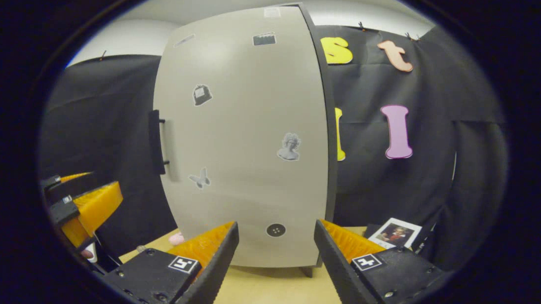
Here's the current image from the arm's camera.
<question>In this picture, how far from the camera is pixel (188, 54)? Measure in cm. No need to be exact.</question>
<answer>23 cm</answer>
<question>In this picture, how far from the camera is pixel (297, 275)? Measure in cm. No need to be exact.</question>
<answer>32 cm</answer>
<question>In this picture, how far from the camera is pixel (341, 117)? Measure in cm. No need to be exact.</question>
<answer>67 cm</answer>
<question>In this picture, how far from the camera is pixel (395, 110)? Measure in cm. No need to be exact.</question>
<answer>55 cm</answer>
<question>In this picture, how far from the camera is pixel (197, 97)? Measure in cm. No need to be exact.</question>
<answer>24 cm</answer>
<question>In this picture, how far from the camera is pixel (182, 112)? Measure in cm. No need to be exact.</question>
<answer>25 cm</answer>
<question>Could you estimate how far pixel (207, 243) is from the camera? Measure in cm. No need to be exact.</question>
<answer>10 cm</answer>
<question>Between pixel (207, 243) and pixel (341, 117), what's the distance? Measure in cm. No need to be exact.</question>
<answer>73 cm</answer>
